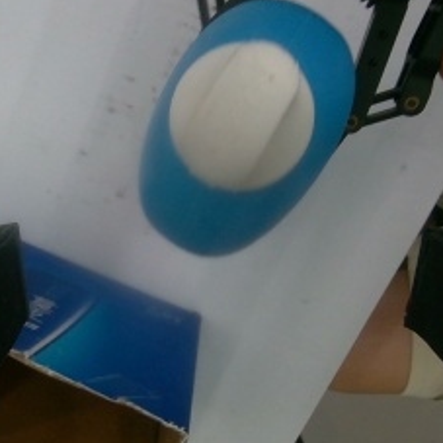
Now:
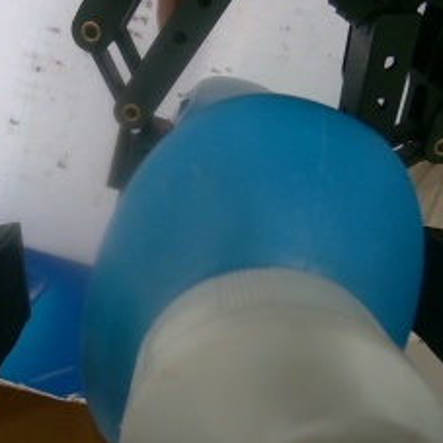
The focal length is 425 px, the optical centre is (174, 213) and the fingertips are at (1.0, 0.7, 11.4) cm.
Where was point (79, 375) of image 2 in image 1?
[126, 382]
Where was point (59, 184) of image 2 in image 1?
[115, 211]
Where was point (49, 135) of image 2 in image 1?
[113, 167]
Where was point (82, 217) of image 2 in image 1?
[134, 245]
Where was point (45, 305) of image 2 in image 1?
[91, 319]
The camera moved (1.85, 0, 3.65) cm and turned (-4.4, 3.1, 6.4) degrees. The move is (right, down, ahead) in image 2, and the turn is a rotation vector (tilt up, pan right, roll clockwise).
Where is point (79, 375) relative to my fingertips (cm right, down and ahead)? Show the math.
Match in image 1: (126, 382)
Lens distortion: small
Corrected for the turn = (126, 382) rotated by (4.4, -3.1, -6.4) degrees = (121, 352)
Shift in x = 121 - 79 = 42 px
Pixels from centre = 121 - 174 = -53 px
Depth = (focal length · move right - pixels from centre · move ahead) / shift = (425 · 1.85 - (-53) · 3.65) / 42 = (786.25 - (-193.45)) / 42 = 979.7 / 42 = 23.3 cm
Right of the camera = (x - centre x) · depth / focal length = (79 - 174) · 23.3 / 425 = -5.2 cm
Down from the camera = (y - centre y) · depth / focal length = (375 - 213) · 23.3 / 425 = 8.9 cm
From the fingertips = (right, down, depth) - fingertips = (-5.2, 8.9, 23.3) - (1.0, 0.7, 11.4) = (-6.2, 8.2, 11.9) cm
Between the fingers? no
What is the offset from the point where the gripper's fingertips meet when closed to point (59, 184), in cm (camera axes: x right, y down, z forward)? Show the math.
Match in image 1: (115, 211)
Lens distortion: small
Corrected for the turn = (115, 211) rotated by (4.4, -3.1, -6.4) degrees = (90, 186)
Shift in x = 90 - 59 = 31 px
Pixels from centre = 90 - 174 = -84 px
Depth = (focal length · move right - pixels from centre · move ahead) / shift = (425 · 1.85 - (-84) · 3.65) / 31 = (786.25 - (-306.6)) / 31 = 1092.85 / 31 = 35.3 cm
Right of the camera = (x - centre x) · depth / focal length = (59 - 174) · 35.3 / 425 = -9.6 cm
Down from the camera = (y - centre y) · depth / focal length = (184 - 213) · 35.3 / 425 = -2.4 cm
From the fingertips = (right, down, depth) - fingertips = (-9.6, -2.4, 35.3) - (1.0, 0.7, 11.4) = (-10.6, -3.1, 23.9) cm
Between the fingers? no
